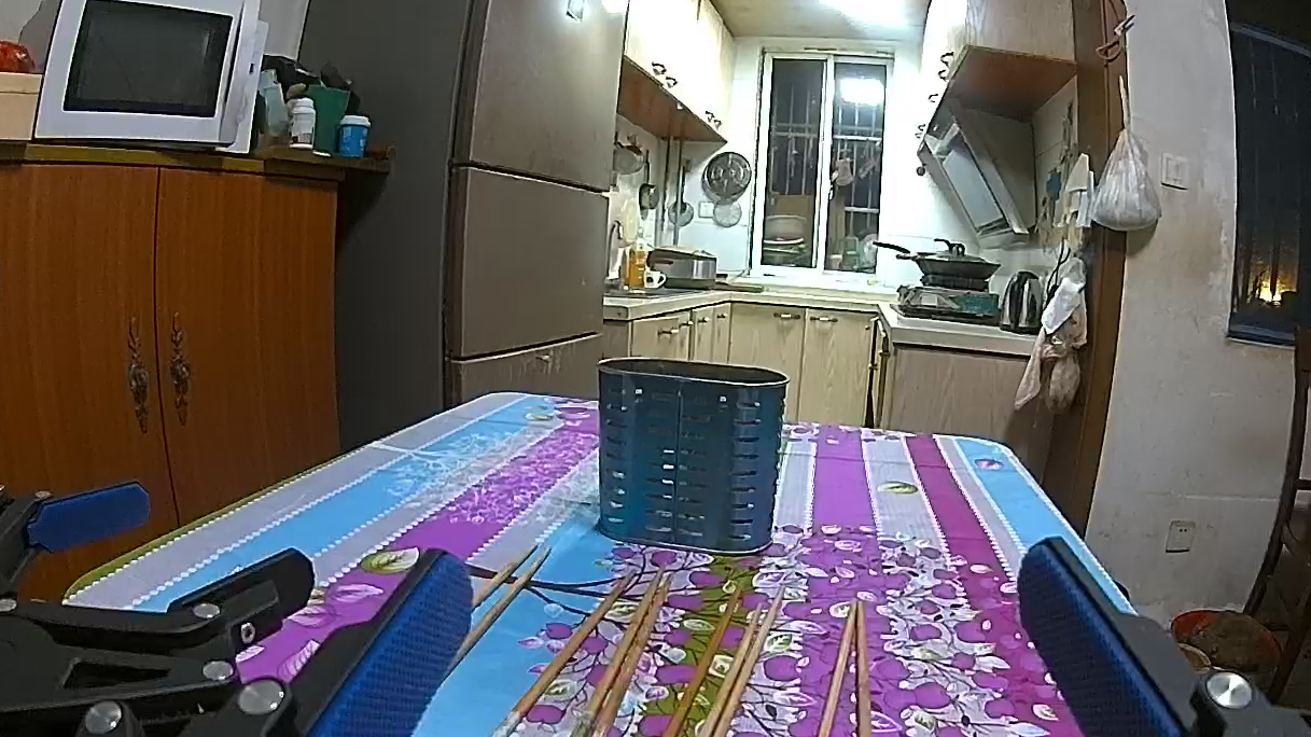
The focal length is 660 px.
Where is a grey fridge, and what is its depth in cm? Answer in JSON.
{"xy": [470, 29], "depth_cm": 102.3}
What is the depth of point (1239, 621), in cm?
135.8
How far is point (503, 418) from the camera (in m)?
0.862
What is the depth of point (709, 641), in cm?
38.7
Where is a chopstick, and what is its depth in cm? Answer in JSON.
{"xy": [559, 662], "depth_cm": 34.4}
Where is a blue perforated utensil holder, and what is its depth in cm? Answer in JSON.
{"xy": [691, 437], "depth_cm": 50.3}
